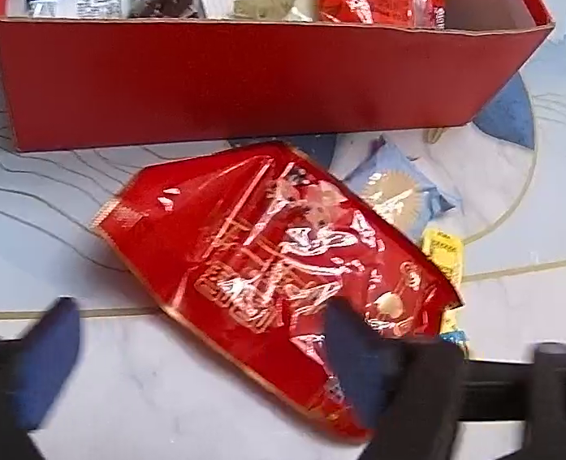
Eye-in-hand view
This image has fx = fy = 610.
Prompt: What's the depth to the big shiny red bag at pixel <282, 273> (inches)?
Response: 11.4

Prompt: Farther one, the light blue packet at pixel <400, 187> or the red cardboard box at pixel <266, 78>?
Response: light blue packet

Prompt: How far is the light blue packet at pixel <400, 187> to the red cardboard box at pixel <266, 78> (inches)?
Response: 4.1

Prompt: Tell me how far into the scene point <172, 94> sits, measured from the camera. (in inches)
Response: 11.0

